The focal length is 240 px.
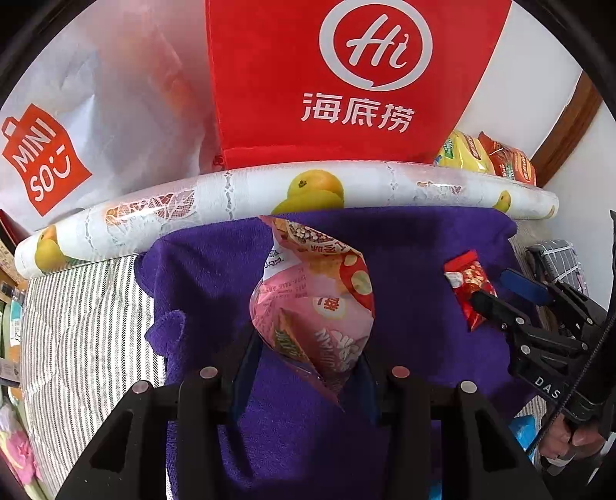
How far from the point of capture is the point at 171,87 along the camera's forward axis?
121 mm

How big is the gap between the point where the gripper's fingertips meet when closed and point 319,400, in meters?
0.056

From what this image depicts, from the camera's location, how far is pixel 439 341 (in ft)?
0.541

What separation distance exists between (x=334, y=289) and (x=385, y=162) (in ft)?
0.452

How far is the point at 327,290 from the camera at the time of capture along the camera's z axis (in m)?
0.085

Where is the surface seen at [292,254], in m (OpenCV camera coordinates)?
(-0.005, -0.005, 0.091)

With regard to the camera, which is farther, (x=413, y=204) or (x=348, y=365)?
(x=413, y=204)

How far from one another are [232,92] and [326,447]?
9.94 inches

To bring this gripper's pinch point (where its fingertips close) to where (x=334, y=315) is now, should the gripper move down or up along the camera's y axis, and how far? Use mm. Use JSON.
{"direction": "up", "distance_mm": 18}

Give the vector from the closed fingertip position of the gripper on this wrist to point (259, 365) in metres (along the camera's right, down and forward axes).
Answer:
(-0.029, 0.031, 0.015)

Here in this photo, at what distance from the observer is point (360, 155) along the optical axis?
198 millimetres

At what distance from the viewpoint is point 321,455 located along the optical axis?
120 mm

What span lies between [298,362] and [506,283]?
20.6cm

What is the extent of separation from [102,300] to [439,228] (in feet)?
1.044

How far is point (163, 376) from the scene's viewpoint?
0.136m

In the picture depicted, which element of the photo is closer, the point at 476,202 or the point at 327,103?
the point at 327,103

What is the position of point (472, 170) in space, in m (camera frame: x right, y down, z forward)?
(0.229, -0.132, 0.240)

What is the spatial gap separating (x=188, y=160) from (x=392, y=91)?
0.600 feet

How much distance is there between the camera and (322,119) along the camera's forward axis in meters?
0.161

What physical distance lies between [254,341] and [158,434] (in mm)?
55

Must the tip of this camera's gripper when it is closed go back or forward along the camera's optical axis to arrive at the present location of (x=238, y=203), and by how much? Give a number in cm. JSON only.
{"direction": "forward", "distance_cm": 2.0}

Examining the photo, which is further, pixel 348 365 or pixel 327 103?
pixel 327 103

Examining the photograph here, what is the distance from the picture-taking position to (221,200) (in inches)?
5.77

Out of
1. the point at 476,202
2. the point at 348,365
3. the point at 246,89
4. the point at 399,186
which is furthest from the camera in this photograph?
the point at 476,202

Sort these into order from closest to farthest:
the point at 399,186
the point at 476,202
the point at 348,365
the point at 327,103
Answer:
1. the point at 348,365
2. the point at 327,103
3. the point at 399,186
4. the point at 476,202

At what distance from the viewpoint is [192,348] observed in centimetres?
11.4

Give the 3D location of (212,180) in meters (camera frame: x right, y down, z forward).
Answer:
(-0.062, -0.059, 0.144)
